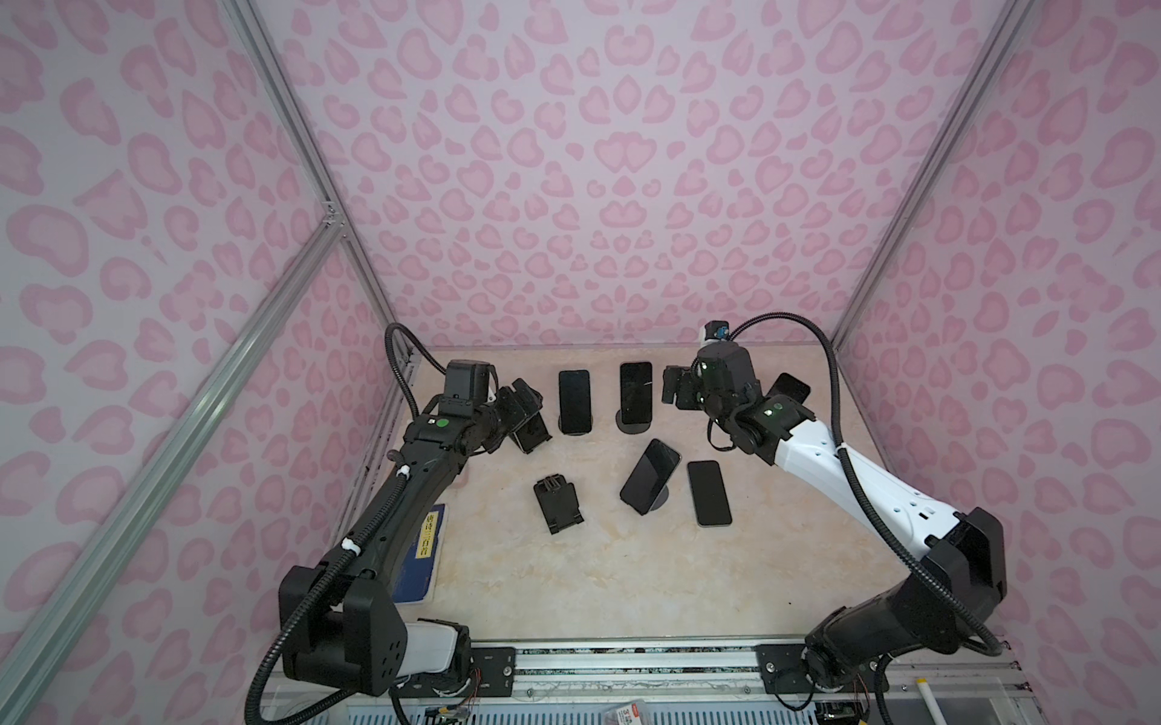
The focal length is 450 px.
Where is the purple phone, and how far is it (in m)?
(710, 496), 0.947 m
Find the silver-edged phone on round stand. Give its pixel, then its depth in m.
(638, 374), 0.982 m
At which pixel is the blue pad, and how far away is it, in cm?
(415, 587), 82.5 cm
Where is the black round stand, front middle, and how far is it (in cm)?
(655, 507), 90.0 cm
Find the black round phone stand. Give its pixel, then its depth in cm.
(632, 428), 106.9 cm
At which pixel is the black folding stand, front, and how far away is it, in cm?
(557, 496), 86.4 cm
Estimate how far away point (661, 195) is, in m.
0.949
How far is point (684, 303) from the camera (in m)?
1.166
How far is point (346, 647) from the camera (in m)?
0.409
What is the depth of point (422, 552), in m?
0.864
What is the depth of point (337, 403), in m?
0.978
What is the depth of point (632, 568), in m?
0.865
